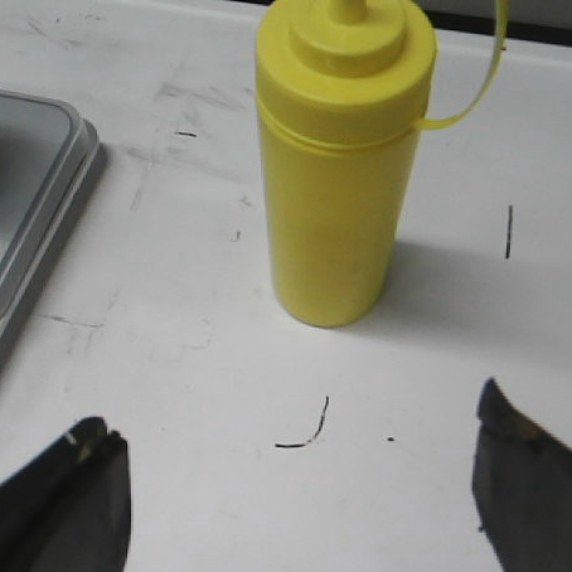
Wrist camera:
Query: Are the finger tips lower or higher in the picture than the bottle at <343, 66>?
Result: Lower.
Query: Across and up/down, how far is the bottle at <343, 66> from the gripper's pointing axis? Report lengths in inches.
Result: Right by 0.6 in, then up by 2.7 in.
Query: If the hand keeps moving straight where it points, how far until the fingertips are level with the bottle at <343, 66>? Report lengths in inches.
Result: 4.2 in.
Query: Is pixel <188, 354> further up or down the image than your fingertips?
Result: Up.
